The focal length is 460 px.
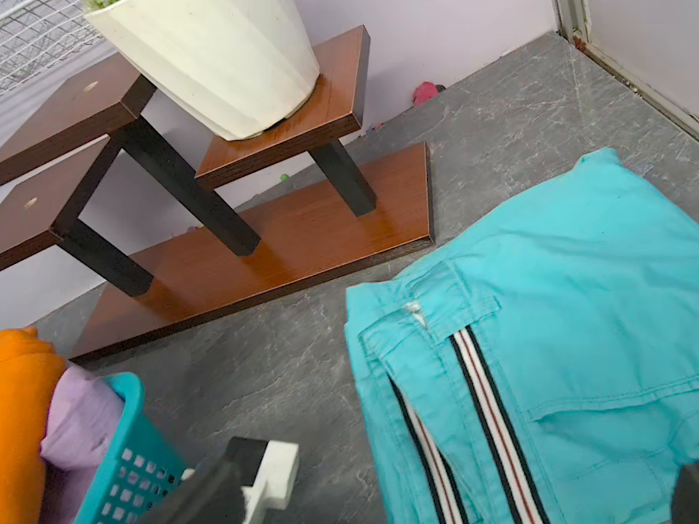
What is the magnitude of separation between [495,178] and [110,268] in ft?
1.47

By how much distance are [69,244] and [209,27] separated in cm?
33.0

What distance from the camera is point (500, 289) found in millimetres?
322

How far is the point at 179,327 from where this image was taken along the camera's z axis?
576 mm

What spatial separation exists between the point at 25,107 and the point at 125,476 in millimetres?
478

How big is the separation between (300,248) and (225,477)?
0.45 m

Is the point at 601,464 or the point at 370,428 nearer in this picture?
the point at 601,464

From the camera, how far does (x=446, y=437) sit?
0.29 m

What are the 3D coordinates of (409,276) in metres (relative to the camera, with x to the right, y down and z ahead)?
(0.051, 0.011, 0.375)

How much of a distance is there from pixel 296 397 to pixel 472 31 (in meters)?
0.53

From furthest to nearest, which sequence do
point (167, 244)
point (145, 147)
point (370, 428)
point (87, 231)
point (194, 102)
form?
point (167, 244)
point (87, 231)
point (145, 147)
point (194, 102)
point (370, 428)

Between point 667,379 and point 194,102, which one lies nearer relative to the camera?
point 667,379

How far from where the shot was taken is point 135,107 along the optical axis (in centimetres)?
40.7

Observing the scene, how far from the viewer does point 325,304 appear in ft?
1.61

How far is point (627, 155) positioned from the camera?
1.328 feet

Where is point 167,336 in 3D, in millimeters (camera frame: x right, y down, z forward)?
(-197, 77, 589)

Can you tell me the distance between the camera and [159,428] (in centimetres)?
50.5

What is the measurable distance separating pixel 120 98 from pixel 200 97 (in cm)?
7.1

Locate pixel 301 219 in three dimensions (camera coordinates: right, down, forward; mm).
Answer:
(-51, -49, 579)

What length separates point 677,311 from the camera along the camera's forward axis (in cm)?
25.6

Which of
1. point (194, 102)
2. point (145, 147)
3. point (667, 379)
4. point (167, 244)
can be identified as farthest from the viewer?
point (167, 244)

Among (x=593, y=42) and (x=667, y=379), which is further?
(x=593, y=42)

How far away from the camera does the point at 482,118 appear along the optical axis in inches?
21.55
